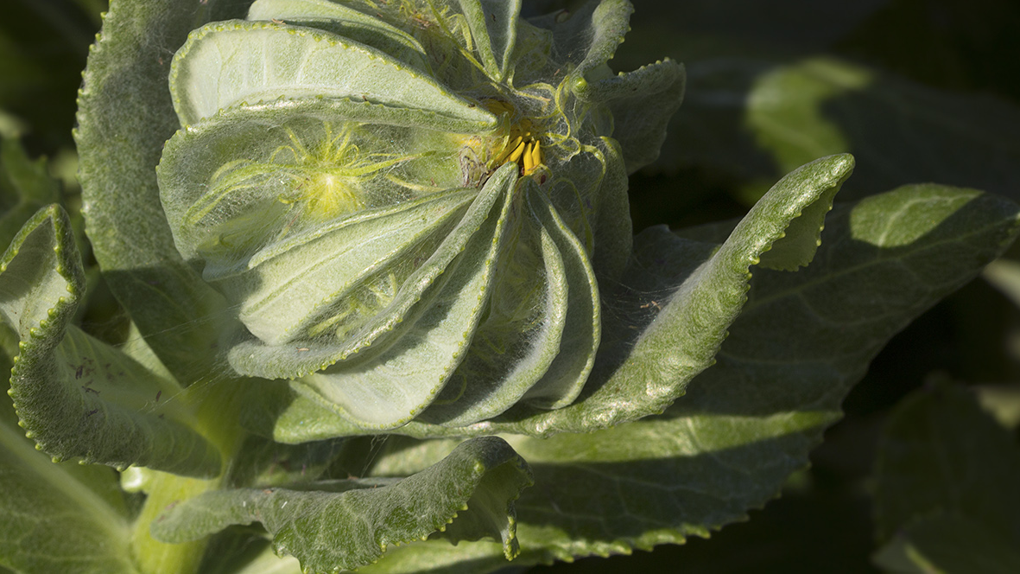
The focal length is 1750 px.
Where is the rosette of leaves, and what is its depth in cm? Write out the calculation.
Position in the image: (411, 183)
Opposite edges: (179, 121), (629, 234)
Apparent span = √((629 − 179)² + (234 − 121)²) = 464 px
Actual span ≈ 6.0 cm
Distance from the camera = focal length × actual span / apparent span = 1750 × 6.0 / 464 = 22.6 cm
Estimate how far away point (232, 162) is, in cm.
22.9
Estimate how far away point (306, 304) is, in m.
0.227
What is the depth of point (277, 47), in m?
0.219
